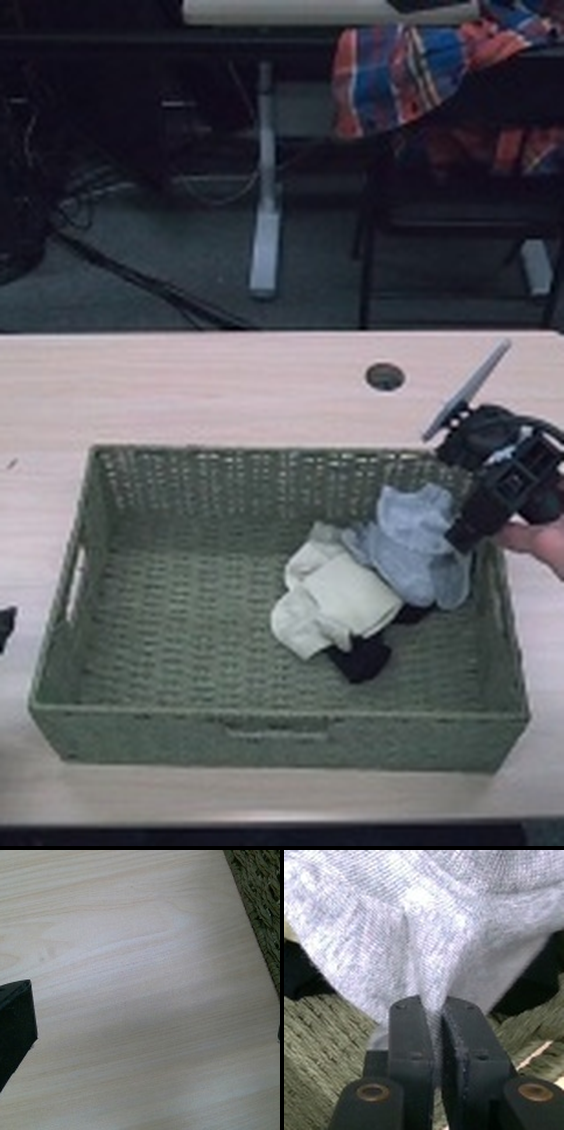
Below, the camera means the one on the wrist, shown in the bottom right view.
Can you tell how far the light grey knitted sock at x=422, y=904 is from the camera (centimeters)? 13.0
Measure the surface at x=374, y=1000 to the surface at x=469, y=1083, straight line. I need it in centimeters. 6.7
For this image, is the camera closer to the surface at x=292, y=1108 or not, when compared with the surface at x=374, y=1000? Nope.
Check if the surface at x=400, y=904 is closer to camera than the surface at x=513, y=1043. Yep.
